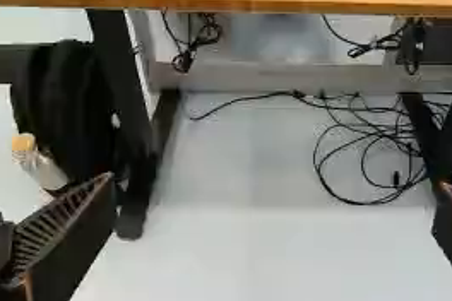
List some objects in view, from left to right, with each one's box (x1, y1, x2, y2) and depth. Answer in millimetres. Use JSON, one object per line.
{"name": "black bag", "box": [10, 39, 127, 183], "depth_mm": 942}
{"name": "clear plastic bottle", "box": [12, 133, 68, 192], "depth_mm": 1027}
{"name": "black cable", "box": [161, 10, 223, 74], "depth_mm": 1354}
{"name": "black cable", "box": [187, 91, 449, 207], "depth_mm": 1402}

